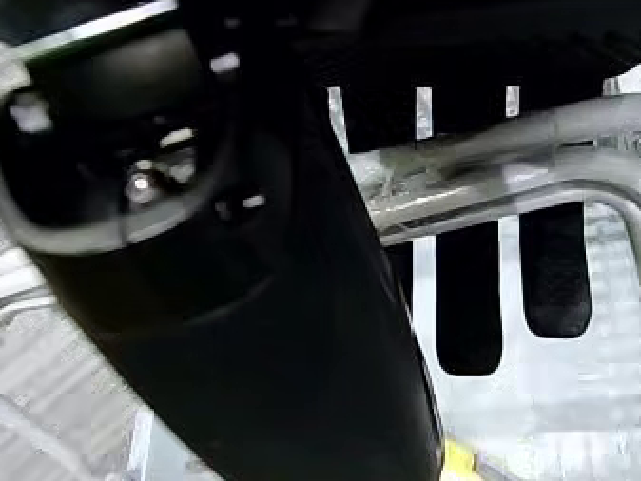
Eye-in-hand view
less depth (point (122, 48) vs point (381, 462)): point (122, 48)
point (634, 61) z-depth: 7 centimetres
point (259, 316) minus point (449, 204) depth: -3 centimetres
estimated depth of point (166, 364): 6 centimetres
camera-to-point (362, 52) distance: 6 centimetres
